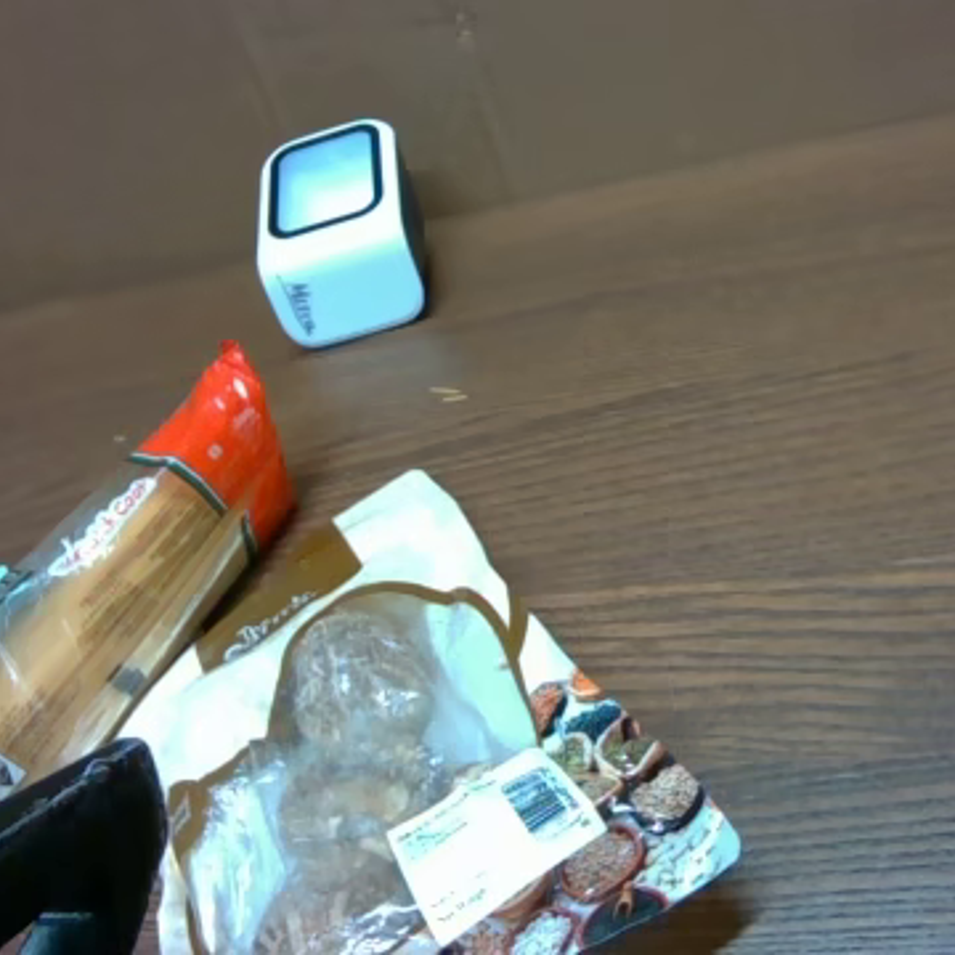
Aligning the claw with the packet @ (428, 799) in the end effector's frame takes 4.2 centimetres to the left and 11.0 centimetres down.
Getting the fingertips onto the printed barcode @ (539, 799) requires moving 1.0 centimetres to the left, 10.0 centimetres down and 9.8 centimetres forward.
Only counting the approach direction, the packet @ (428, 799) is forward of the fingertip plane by 10.7 centimetres.
